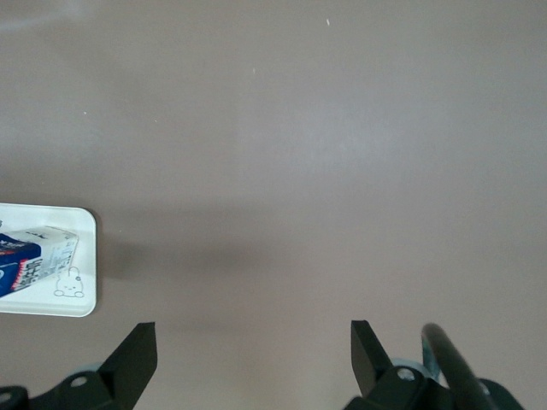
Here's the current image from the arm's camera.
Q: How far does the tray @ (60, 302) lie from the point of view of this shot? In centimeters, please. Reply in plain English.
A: The photo places the tray @ (60, 302) at a depth of 65.5 cm.
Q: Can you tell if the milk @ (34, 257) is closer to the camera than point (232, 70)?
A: yes
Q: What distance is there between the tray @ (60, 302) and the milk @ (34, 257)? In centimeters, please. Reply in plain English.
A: The actual distance between the tray @ (60, 302) and the milk @ (34, 257) is close to 18.5 cm.
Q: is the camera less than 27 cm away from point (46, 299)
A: no
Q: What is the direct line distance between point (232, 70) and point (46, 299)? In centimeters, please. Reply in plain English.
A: Straight-line distance, point (232, 70) to point (46, 299): 58.0 cm.
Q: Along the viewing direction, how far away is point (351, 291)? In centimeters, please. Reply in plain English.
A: The z-distance from the camera to point (351, 291) is 64.9 cm.
